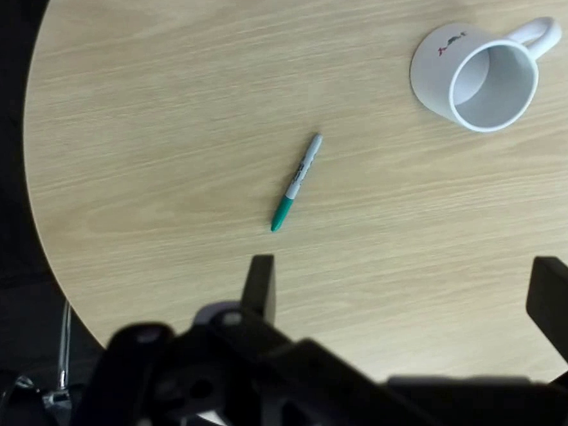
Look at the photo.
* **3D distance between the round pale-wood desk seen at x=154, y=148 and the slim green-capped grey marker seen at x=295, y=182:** 16 cm
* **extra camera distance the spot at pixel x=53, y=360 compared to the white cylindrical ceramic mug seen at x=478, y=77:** 108 cm
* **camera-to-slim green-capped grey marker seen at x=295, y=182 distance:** 56 cm
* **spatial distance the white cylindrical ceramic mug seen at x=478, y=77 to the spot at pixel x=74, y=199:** 48 cm
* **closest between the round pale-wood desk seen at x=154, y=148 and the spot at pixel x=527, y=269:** the round pale-wood desk seen at x=154, y=148
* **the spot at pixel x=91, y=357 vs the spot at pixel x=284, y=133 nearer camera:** the spot at pixel x=284, y=133
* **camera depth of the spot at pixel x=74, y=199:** 55 cm
